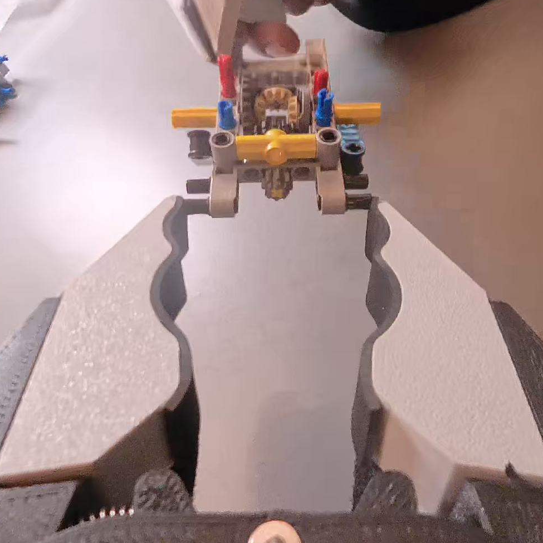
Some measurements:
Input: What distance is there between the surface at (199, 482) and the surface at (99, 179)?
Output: ~190 mm.
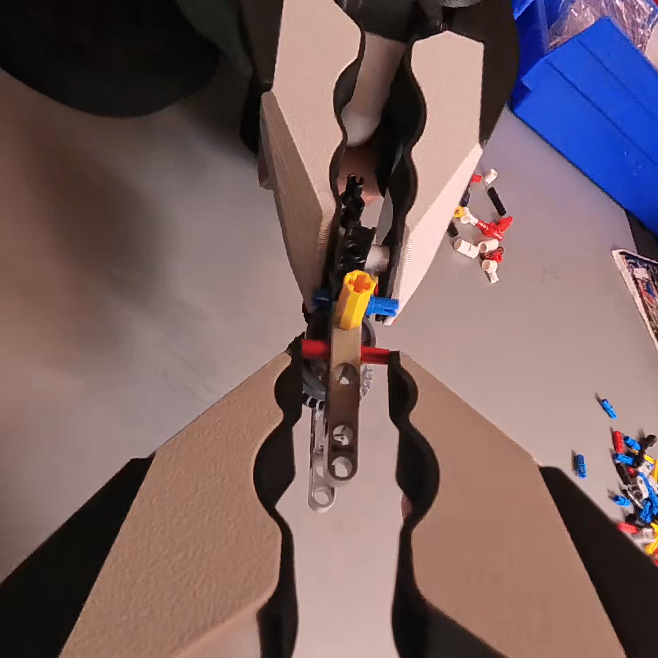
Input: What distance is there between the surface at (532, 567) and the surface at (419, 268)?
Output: ~104 mm.
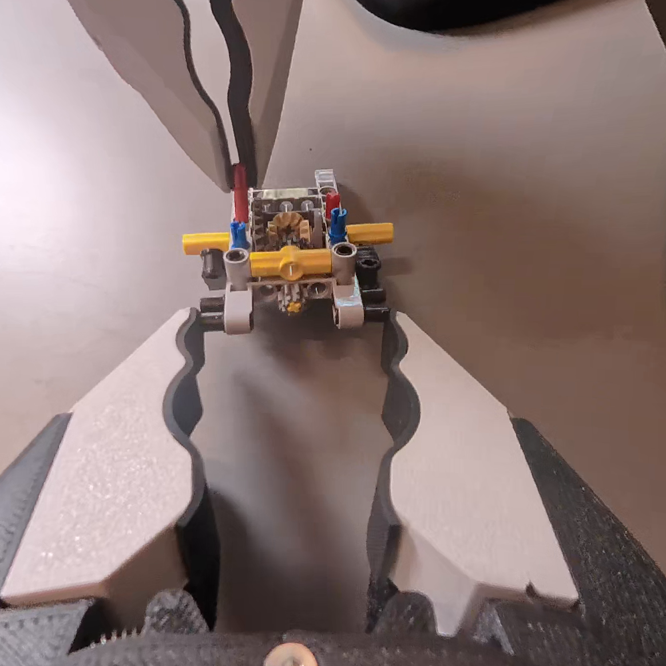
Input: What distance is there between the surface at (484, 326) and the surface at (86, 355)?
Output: ~145 mm.
